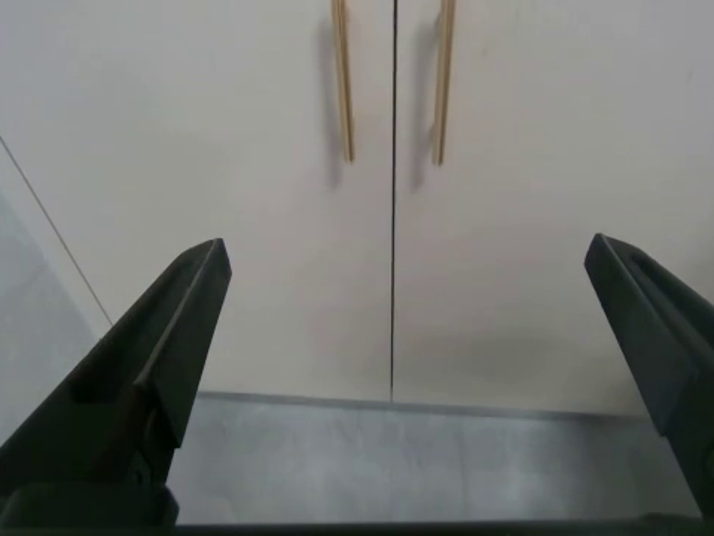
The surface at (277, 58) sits 356 mm from the camera.
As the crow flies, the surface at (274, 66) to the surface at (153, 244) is 237 mm.
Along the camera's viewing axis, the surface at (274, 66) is 359 mm out.
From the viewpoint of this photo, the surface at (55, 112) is 411 mm away.
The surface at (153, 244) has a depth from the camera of 500 mm.
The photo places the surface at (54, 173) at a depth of 452 mm.
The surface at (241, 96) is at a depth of 378 mm.
